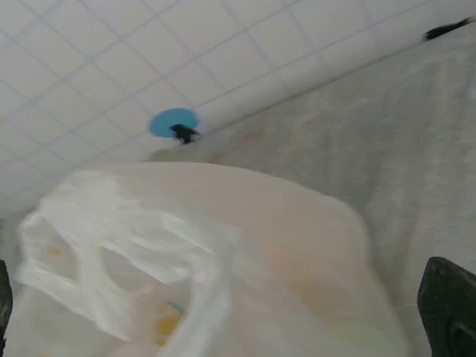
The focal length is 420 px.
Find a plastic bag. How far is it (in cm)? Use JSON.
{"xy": [167, 273], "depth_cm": 20.8}
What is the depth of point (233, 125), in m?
0.618
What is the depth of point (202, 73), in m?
0.584
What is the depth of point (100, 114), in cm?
66.3
